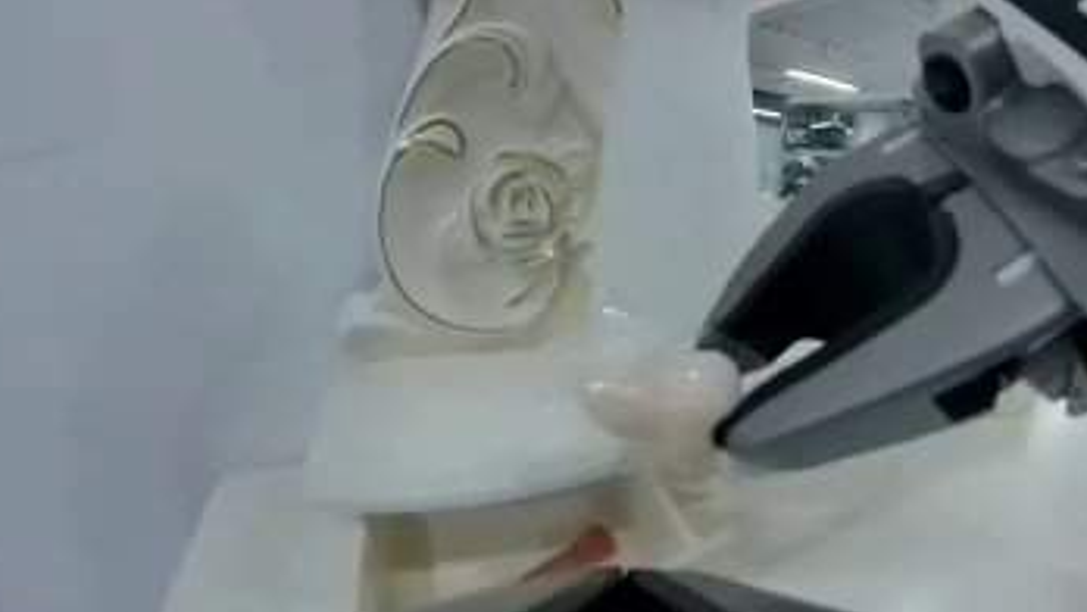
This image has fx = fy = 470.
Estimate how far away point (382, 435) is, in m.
0.22
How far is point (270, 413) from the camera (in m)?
0.31
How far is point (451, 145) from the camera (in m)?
0.26
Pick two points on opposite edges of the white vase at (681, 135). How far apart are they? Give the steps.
Actual size ≈ 7.7 cm
Opposite edges: (605, 130), (757, 140)
Apparent size = √((757 − 605)² + (140 − 130)²) = 152 px
